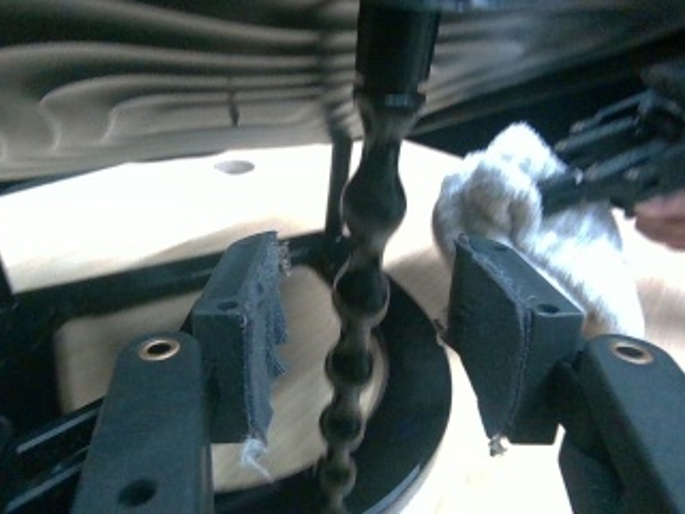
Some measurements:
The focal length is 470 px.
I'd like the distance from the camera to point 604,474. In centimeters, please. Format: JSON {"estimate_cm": 6}
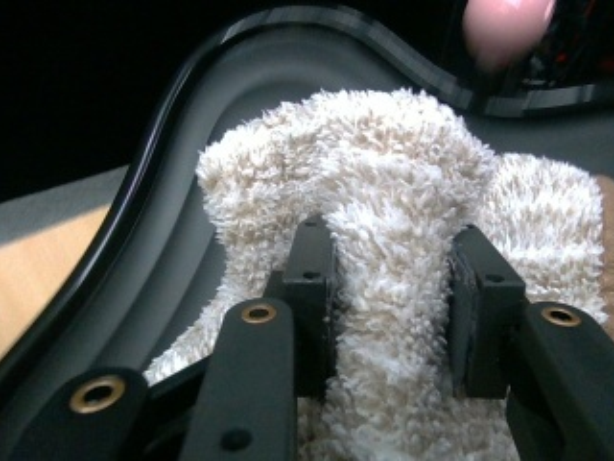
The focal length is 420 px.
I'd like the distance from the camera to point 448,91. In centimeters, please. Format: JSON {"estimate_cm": 18}
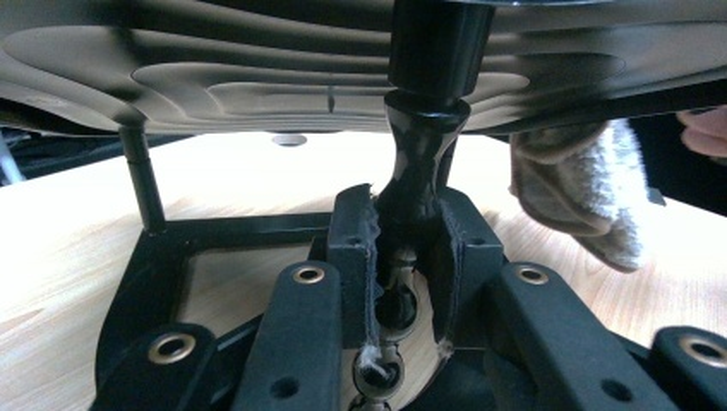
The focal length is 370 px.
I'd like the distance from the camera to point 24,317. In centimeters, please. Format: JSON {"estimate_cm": 24}
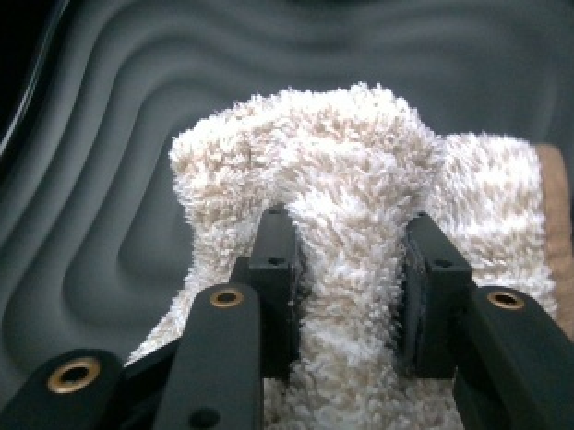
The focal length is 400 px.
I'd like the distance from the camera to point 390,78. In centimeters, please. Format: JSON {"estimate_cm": 19}
